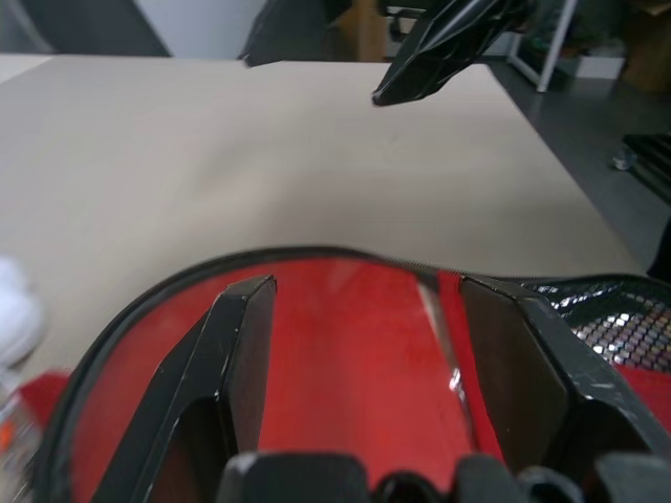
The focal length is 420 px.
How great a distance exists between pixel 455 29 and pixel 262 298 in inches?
4.64

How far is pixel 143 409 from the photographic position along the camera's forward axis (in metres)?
0.06

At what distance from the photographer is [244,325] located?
0.237 feet

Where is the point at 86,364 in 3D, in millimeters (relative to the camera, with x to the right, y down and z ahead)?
(-102, 46, 169)

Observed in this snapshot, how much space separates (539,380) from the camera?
66 mm

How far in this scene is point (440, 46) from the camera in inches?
5.67

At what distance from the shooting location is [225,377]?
62mm

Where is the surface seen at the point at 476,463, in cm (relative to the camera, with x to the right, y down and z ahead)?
(2.0, 2.9, 5.6)

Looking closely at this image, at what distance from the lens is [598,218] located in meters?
0.30

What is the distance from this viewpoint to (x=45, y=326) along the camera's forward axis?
0.21 m

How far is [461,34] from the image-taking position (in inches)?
5.62

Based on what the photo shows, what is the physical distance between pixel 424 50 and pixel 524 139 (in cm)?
29.4

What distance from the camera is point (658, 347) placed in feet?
0.55

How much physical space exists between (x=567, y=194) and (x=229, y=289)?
31.9 centimetres

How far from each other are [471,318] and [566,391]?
0.129 feet

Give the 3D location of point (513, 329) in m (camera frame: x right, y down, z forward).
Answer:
(0.033, 0.014, 0.075)

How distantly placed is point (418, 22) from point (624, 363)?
0.512 feet

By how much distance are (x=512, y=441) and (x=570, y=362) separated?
2.0 cm
